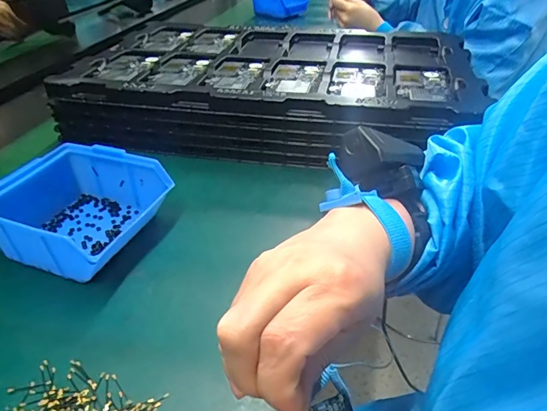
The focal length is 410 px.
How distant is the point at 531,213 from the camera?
179mm

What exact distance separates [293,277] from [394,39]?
61.6 cm

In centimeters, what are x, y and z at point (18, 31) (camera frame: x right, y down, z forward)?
(-63.8, -43.7, 101.8)

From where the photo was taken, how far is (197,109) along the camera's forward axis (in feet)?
1.625

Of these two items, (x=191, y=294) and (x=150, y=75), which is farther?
(x=150, y=75)

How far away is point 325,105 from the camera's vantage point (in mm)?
465

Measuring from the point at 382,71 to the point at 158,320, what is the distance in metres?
0.439

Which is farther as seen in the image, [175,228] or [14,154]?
[14,154]

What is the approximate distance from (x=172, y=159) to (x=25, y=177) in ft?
0.590

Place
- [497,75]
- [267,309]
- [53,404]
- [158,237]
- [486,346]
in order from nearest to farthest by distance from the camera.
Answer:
1. [267,309]
2. [486,346]
3. [53,404]
4. [158,237]
5. [497,75]

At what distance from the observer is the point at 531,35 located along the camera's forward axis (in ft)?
2.095

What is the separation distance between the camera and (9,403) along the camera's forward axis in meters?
0.274

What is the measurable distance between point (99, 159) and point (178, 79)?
18.1cm

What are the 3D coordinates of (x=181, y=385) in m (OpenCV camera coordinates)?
(-0.064, 0.125, 0.283)

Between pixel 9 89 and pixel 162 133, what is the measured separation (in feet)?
1.436

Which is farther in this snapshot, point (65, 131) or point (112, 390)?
point (65, 131)

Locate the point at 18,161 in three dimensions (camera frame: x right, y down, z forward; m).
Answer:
(-0.357, -0.062, 0.570)

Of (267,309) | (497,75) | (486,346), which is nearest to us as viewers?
(267,309)

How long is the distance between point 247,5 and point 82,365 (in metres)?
1.378

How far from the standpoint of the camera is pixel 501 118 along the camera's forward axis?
262mm

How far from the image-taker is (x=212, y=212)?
44.4cm

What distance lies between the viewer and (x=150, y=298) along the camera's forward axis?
34.7cm

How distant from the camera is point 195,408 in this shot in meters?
0.270
